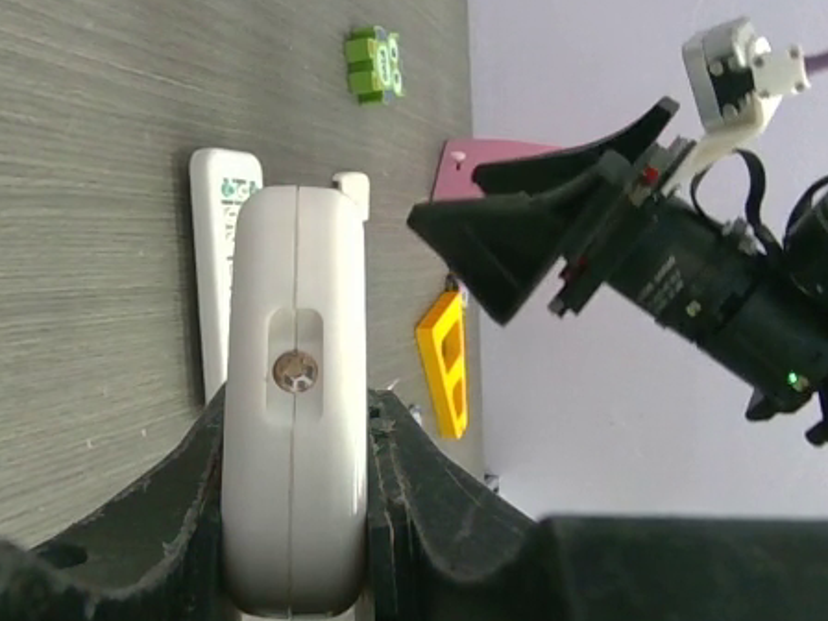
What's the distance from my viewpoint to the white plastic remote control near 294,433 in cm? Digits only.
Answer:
9.6
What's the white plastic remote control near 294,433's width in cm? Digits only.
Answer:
1.7
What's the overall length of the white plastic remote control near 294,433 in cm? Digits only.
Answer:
5.3
